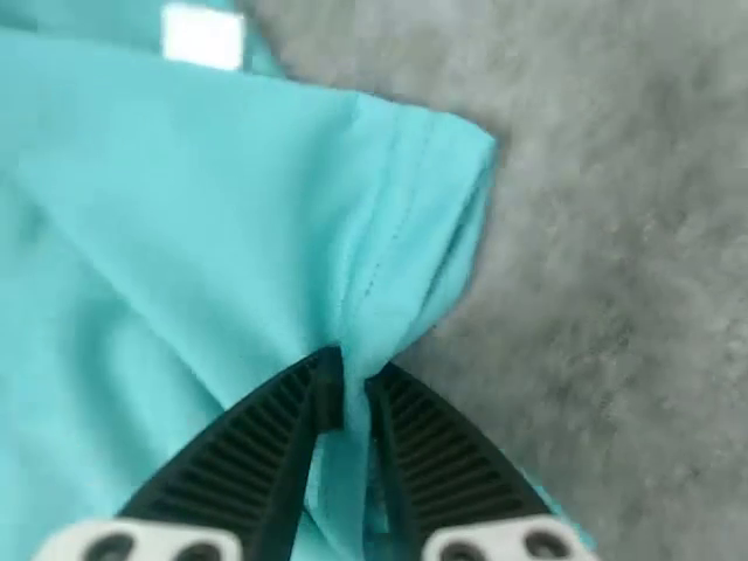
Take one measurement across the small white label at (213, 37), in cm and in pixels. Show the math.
Real size ~ 1.7 cm
Edge pixels: (160, 29), (245, 43)
Size in pixels = sqrt((245 - 160)**2 + (43 - 29)**2) = 86 px
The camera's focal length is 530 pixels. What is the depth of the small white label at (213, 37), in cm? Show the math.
Depth = focal length * real size / size in pixels = 530 * 1.7 / 86 = 10.5 cm
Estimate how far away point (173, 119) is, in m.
0.113
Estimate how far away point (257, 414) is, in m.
0.104
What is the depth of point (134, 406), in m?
0.124
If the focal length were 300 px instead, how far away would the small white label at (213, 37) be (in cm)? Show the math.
Depth = focal length * real size / size in pixels = 300 * 1.7 / 86 = 5.9 cm
